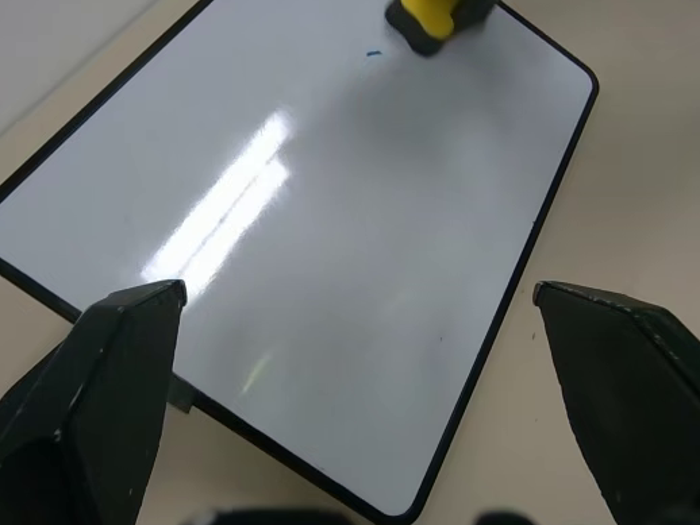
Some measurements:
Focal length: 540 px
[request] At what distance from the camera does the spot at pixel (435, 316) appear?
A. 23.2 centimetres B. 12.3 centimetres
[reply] A. 23.2 centimetres
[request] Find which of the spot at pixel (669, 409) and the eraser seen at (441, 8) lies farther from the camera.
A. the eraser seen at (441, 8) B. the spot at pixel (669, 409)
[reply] A. the eraser seen at (441, 8)
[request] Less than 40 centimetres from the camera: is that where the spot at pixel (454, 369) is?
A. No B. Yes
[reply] B. Yes
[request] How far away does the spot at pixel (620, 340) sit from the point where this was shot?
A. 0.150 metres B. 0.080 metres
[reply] B. 0.080 metres
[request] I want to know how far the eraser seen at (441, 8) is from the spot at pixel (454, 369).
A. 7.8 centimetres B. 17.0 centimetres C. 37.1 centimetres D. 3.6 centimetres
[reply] B. 17.0 centimetres
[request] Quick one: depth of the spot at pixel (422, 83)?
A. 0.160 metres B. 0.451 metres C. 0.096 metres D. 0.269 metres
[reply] D. 0.269 metres
